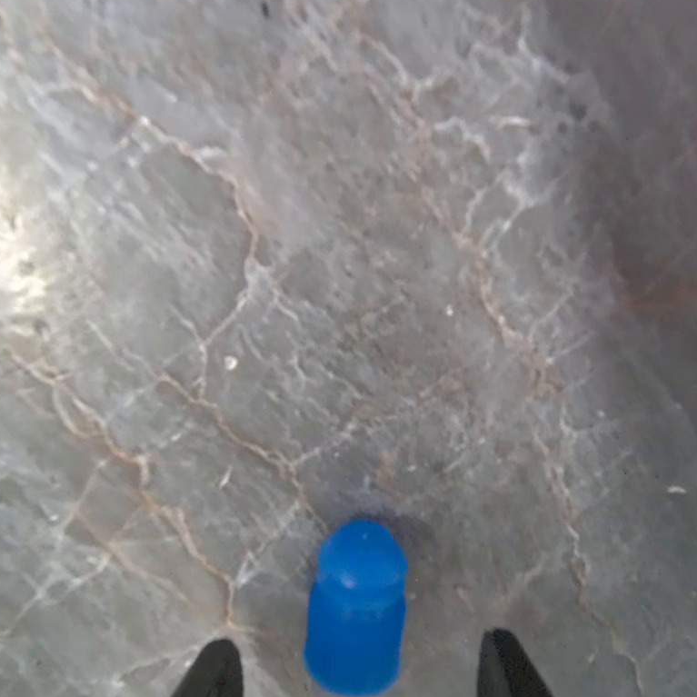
1. Could you estimate how far the blue stopper is from the camera? Report lengths in centimeters. Round it. Just the number.
9
2. Is the blue stopper's width under 3 centimetres? (yes/no)
yes
